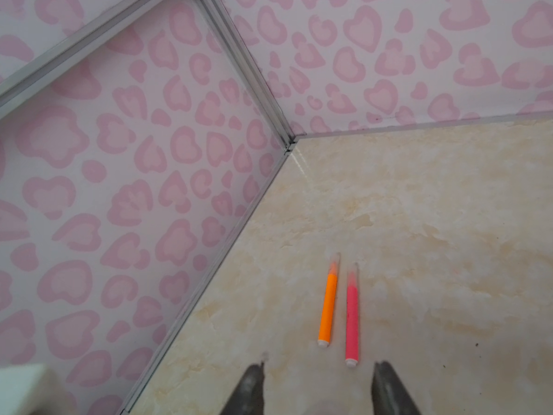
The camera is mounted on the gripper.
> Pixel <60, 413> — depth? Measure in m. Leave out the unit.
0.087
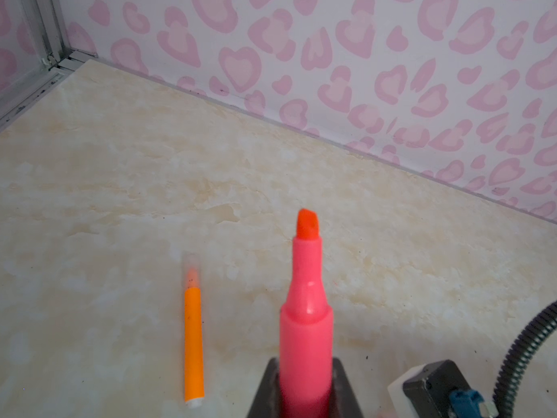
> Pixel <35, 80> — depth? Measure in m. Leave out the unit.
0.449
